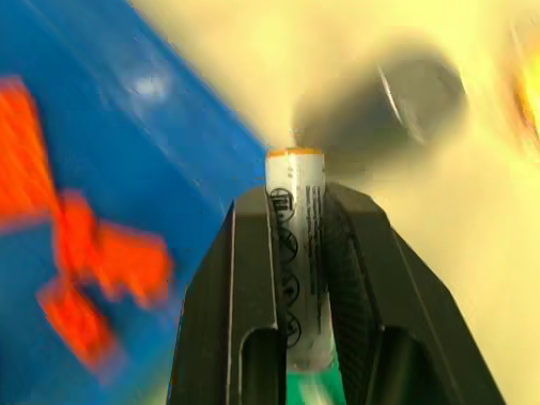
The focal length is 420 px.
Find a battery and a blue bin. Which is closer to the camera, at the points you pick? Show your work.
Battery: at (294, 170), depth ≈ 9.0 cm
Blue bin: at (142, 138), depth ≈ 21.6 cm
Depths: 9.0 < 21.6
Answer: battery
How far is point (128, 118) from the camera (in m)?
0.217
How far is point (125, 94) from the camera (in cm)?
22.0
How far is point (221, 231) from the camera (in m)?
0.077
